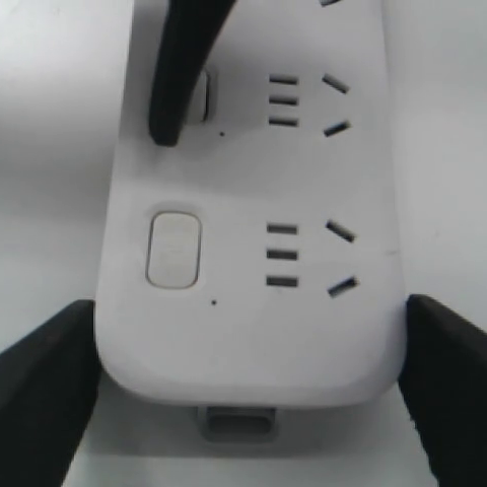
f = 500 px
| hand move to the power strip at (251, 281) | 0 cm to the left, 2 cm up, 0 cm forward |
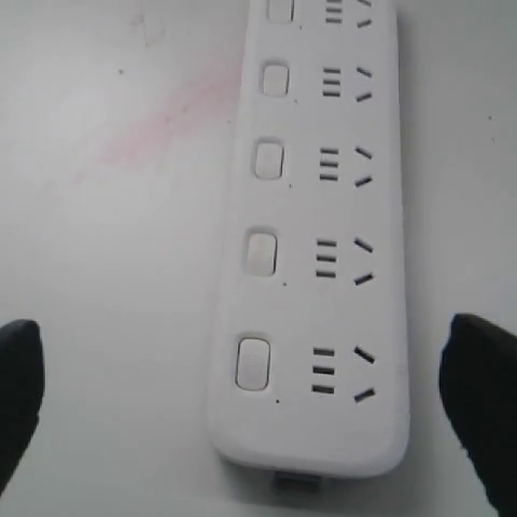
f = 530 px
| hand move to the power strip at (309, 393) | 2 cm to the right, 4 cm down, 5 cm forward |
